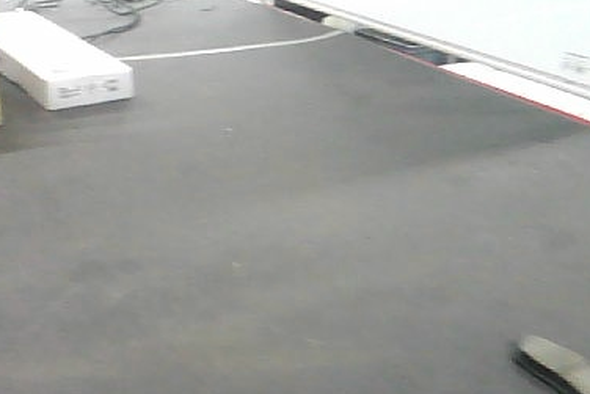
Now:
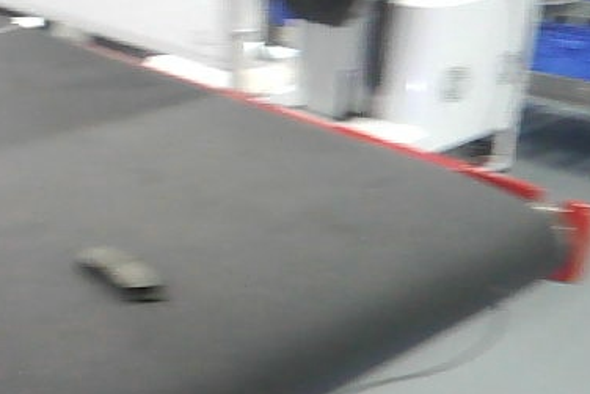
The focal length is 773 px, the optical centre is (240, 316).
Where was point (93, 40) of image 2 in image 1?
[420, 52]
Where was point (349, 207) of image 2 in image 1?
out of view
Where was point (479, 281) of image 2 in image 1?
out of view
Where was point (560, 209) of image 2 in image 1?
out of view
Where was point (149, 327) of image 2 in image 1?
out of view
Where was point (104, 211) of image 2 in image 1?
[514, 280]
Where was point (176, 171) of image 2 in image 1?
[587, 234]
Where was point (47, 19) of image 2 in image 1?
[366, 26]
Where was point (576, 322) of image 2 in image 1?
out of view
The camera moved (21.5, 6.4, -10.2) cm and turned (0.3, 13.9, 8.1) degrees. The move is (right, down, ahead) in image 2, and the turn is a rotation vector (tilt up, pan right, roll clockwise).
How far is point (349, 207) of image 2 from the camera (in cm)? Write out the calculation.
Match in image 1: out of view, so can't triangulate
Depth by eye ~ 84.9 cm
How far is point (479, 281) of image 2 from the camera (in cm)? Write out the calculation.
Match in image 1: out of view, so can't triangulate
Depth by eye ~ 76.3 cm
